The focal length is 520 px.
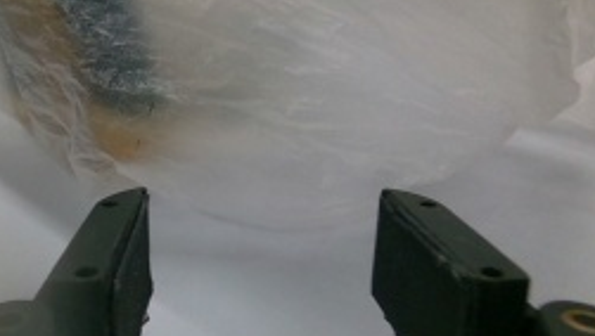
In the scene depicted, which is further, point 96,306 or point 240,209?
point 240,209

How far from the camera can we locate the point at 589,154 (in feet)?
0.821

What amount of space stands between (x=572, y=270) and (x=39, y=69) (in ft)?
0.731

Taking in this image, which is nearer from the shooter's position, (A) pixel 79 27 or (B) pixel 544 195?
(A) pixel 79 27

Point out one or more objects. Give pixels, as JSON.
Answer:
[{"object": "bag", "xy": [283, 65]}]

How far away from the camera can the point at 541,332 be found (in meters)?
0.070

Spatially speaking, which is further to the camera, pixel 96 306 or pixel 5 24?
pixel 5 24

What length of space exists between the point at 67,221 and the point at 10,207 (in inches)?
1.43

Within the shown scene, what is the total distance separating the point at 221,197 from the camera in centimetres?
23.0

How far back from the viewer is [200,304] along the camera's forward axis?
193mm

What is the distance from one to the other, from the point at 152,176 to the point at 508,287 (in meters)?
0.185

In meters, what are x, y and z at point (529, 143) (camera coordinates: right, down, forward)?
(0.106, -0.011, 0.259)

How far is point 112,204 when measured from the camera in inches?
3.81

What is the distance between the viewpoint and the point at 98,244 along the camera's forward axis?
78mm

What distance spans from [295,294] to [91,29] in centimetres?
12.8

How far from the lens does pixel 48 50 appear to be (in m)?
0.197

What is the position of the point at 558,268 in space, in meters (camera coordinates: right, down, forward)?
(0.094, 0.037, 0.204)

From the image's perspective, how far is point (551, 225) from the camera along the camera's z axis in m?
0.220
